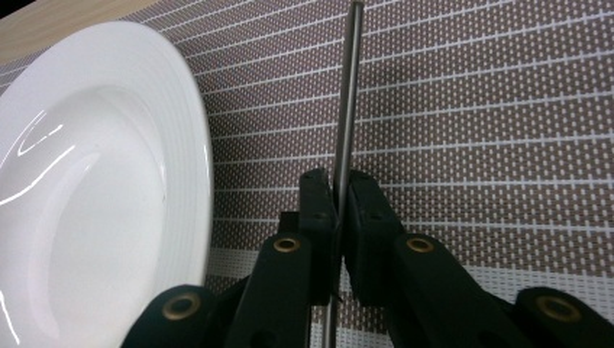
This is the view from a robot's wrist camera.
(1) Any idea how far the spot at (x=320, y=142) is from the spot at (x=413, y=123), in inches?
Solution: Roughly 1.4 in
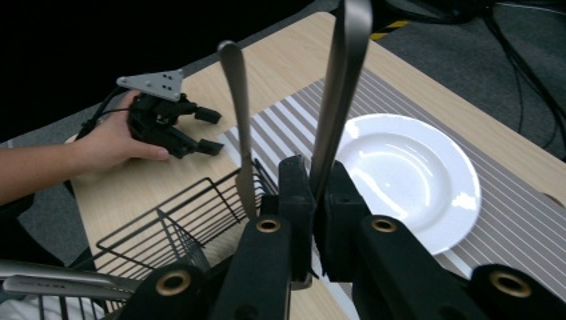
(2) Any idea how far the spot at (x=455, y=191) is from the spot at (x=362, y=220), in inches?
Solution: Roughly 13.8 in
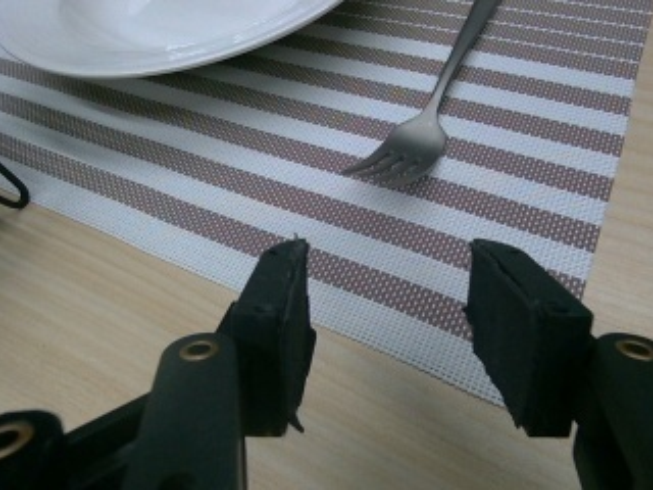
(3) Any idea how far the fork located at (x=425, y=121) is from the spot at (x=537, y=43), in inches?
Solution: Roughly 2.9 in
